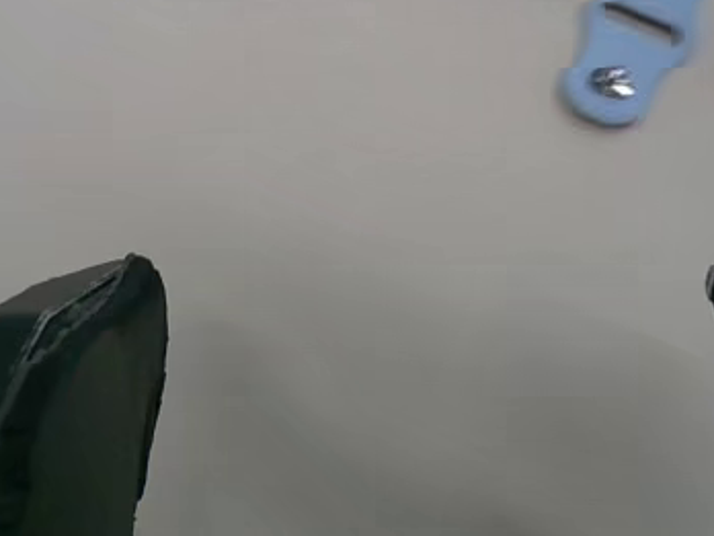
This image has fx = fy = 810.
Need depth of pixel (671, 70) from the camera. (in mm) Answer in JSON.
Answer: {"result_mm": 175}
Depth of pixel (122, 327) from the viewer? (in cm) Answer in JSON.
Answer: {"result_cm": 7.9}
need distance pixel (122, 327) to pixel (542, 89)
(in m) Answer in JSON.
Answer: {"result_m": 0.120}
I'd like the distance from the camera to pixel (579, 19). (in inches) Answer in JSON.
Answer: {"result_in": 7.1}
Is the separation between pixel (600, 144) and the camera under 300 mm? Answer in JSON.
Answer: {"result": true}
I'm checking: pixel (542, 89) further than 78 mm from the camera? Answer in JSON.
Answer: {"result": true}
